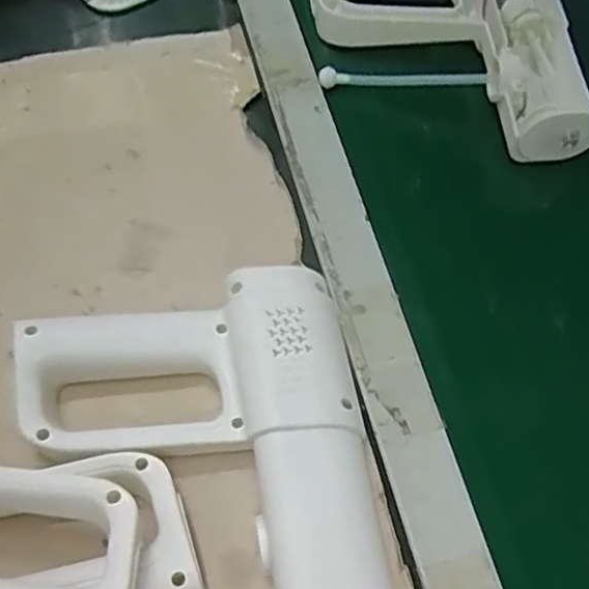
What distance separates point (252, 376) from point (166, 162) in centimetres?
18.5

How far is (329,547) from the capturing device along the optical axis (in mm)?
330

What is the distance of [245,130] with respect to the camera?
486 mm

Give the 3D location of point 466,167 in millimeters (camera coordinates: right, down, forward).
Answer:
(120, -86, 490)

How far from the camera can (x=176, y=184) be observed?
1.539 ft

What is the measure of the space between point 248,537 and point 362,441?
0.078 metres

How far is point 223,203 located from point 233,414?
0.152 metres

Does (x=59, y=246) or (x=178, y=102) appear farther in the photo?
(x=178, y=102)

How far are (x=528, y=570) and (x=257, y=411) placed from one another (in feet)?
0.617

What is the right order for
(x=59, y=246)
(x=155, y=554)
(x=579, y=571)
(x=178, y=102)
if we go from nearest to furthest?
(x=155, y=554) < (x=579, y=571) < (x=59, y=246) < (x=178, y=102)

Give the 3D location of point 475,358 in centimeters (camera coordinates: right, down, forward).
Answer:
(10.9, 3.9, 40.9)

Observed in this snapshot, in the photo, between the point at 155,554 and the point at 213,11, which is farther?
the point at 213,11

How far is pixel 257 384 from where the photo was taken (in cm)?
36.6

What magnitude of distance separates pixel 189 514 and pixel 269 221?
193 mm

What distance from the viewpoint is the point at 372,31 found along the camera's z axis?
545mm

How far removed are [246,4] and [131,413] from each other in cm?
32.0

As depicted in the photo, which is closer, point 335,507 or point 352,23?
point 335,507

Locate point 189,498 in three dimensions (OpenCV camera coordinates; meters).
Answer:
(-0.054, 0.105, 0.344)

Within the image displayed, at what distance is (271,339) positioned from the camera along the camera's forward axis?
0.375 m

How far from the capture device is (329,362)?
36.8 centimetres

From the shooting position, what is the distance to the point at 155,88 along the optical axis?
510mm

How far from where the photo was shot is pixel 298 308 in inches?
14.96

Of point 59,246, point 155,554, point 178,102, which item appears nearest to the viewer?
point 155,554
